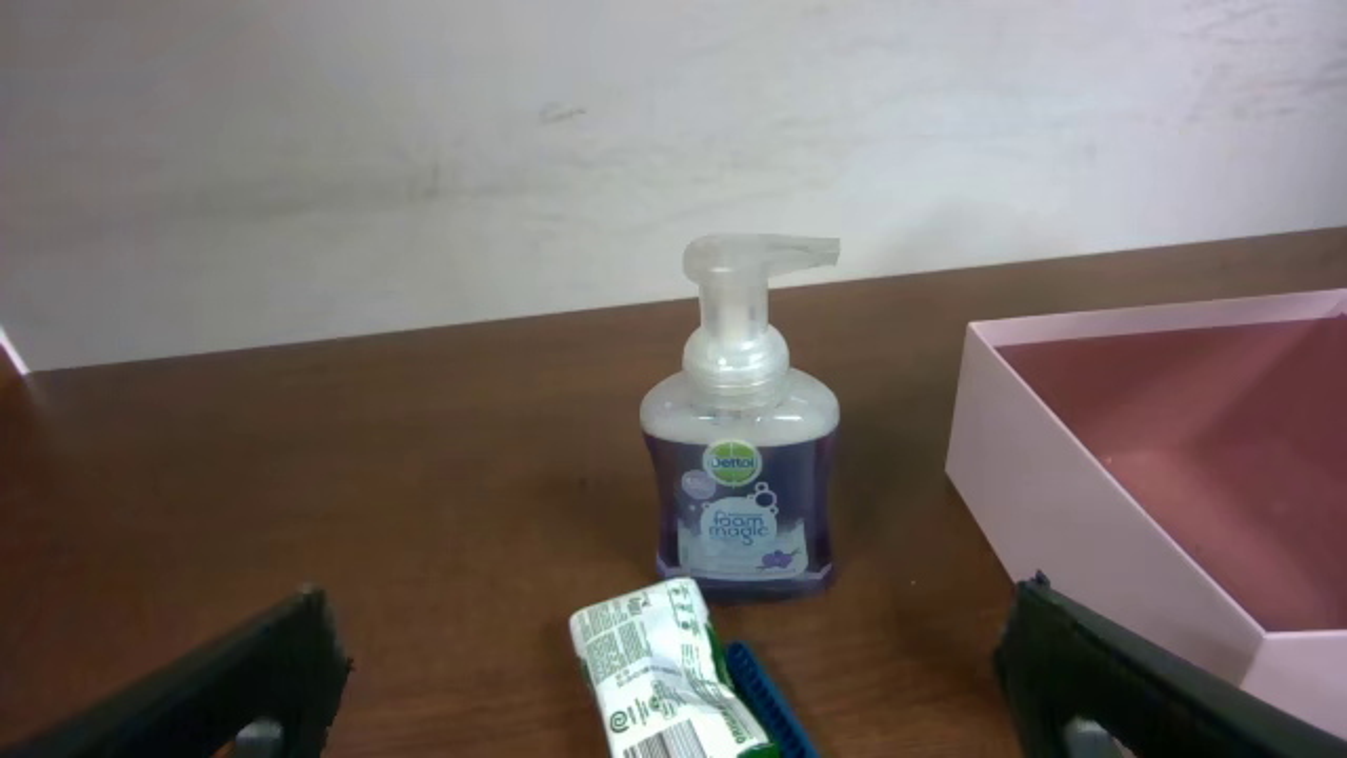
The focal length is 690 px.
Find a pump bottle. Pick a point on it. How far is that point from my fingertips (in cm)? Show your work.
Where the fingertips would meet: pixel (668, 622), depth ~ 9.5 cm
Pump bottle: pixel (741, 411), depth ~ 26.3 cm
Forward = object depth - fingertip depth = 26.3 - 9.5 = 16.8 cm
Right of the fingertips ~ 2.6 cm
Down from the fingertips ~ -2.2 cm
Straight-line distance = sqrt(forward**2 + right**2 + down**2) = sqrt(16.8**2 + 2.6**2 + (-2.2)**2) = 17.1 cm
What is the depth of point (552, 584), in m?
0.34
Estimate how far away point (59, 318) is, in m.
0.60
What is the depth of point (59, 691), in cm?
30.4
